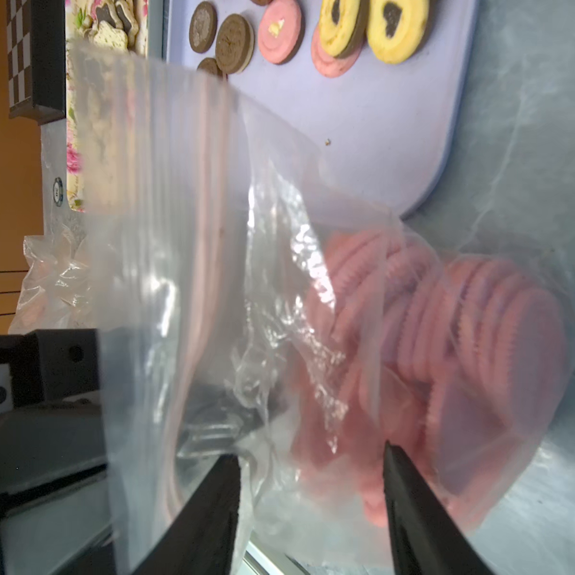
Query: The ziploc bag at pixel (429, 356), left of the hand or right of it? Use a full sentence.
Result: From the hand's current position, the ziploc bag at pixel (429, 356) is to the right.
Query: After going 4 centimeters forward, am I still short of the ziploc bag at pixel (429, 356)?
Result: no
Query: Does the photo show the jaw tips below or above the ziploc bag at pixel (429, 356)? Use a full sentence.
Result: The jaw tips appear below the ziploc bag at pixel (429, 356) in the photo.
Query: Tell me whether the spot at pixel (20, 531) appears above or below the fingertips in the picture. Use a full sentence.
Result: The spot at pixel (20, 531) appears below the fingertips in the picture.
